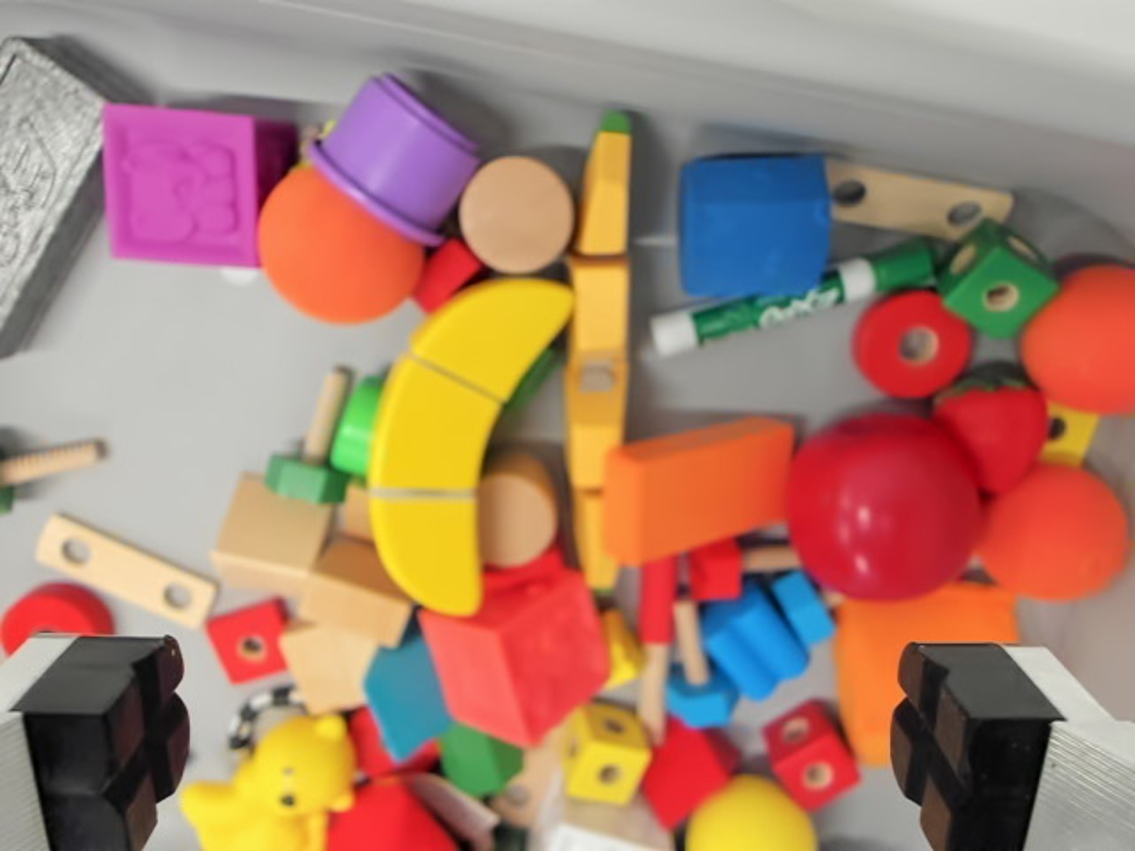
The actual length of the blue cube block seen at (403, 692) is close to 47 mm.
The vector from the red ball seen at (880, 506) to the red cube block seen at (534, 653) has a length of 153 mm.
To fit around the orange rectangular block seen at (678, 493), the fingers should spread 48 mm.
